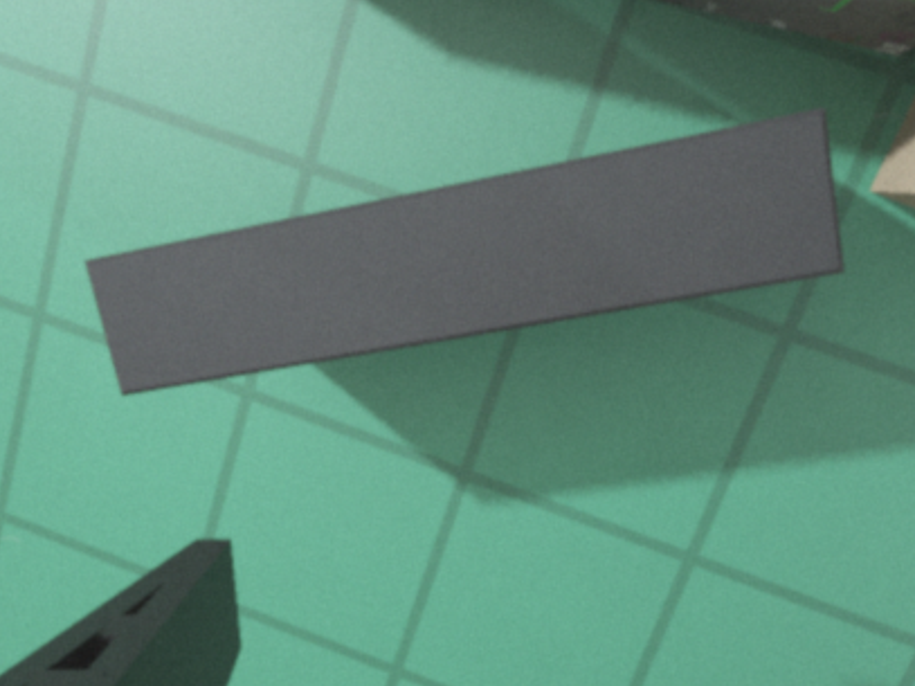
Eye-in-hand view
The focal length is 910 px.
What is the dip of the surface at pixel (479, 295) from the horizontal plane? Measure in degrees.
about 0°
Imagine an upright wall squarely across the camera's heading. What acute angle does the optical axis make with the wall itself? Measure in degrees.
about 15°
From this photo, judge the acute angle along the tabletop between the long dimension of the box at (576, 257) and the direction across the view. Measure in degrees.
about 11°
